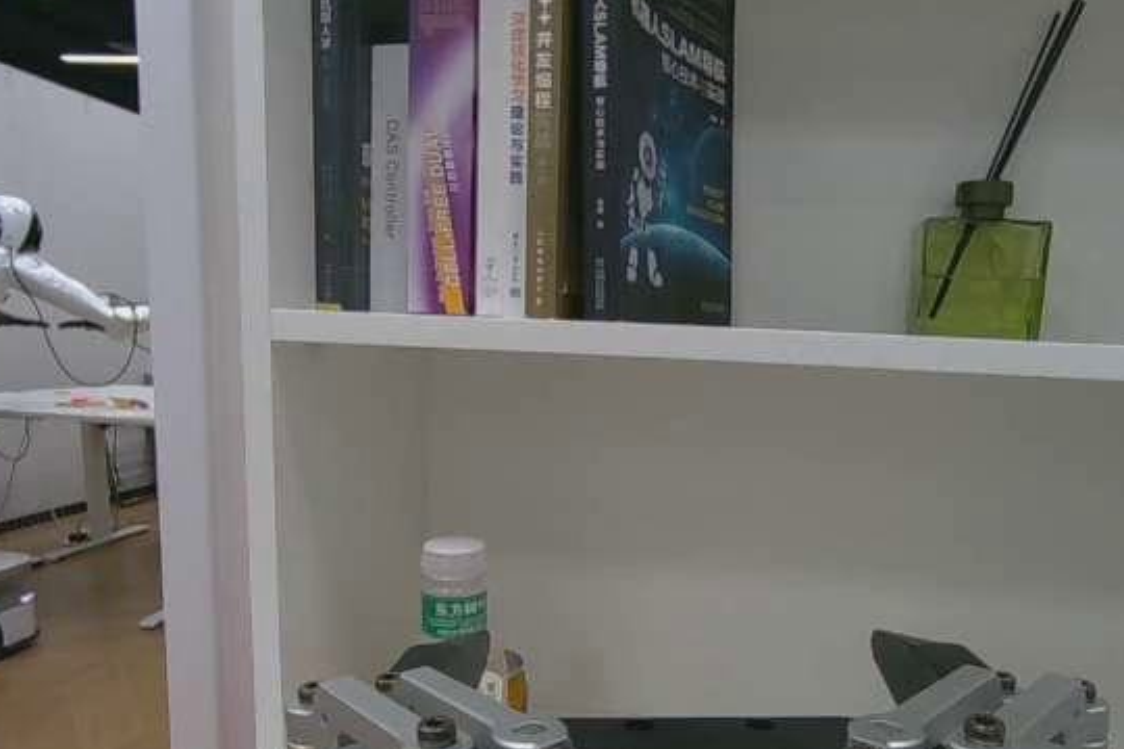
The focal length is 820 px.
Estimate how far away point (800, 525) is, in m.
0.666
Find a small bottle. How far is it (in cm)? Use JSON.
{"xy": [981, 279], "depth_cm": 58.7}
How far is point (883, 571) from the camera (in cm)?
66.4
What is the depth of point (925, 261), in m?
0.588
